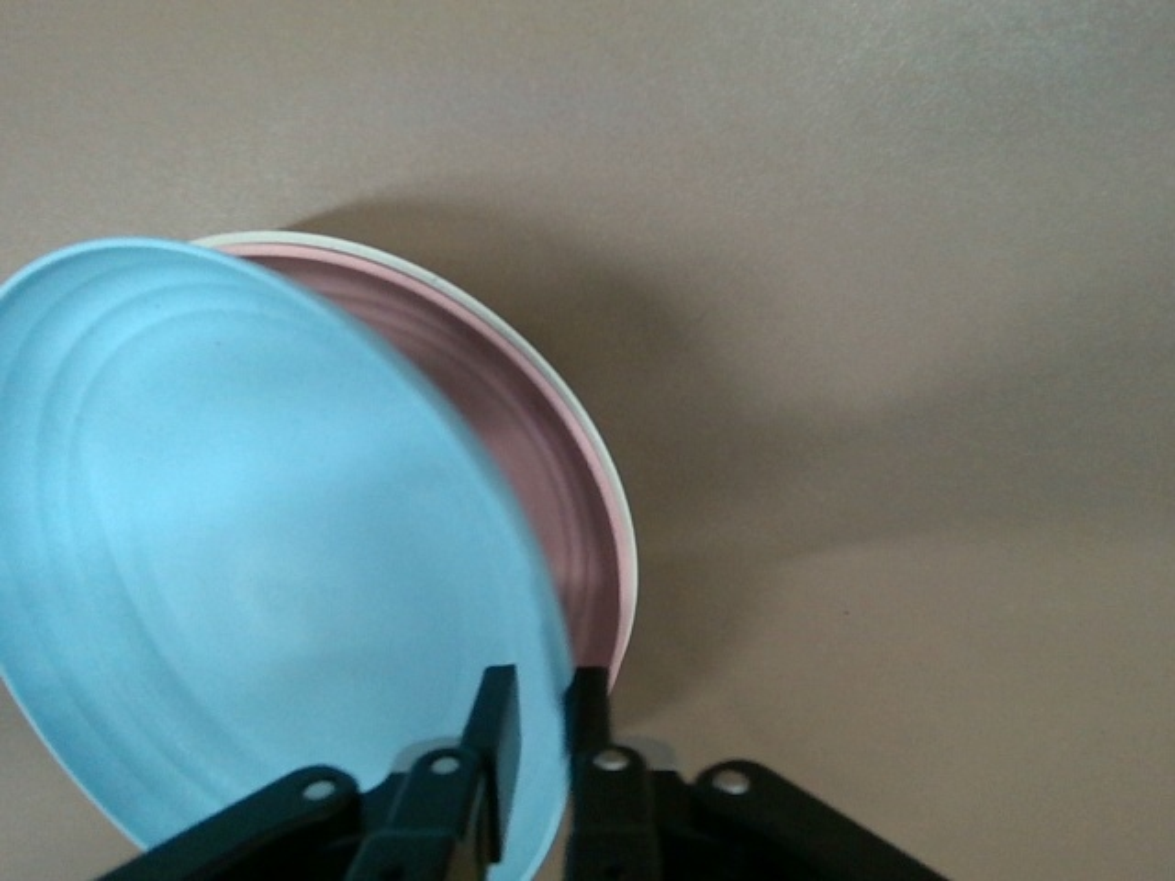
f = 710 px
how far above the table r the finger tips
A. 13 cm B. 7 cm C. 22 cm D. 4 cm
B. 7 cm
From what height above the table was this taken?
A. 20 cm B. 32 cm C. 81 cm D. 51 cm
A. 20 cm
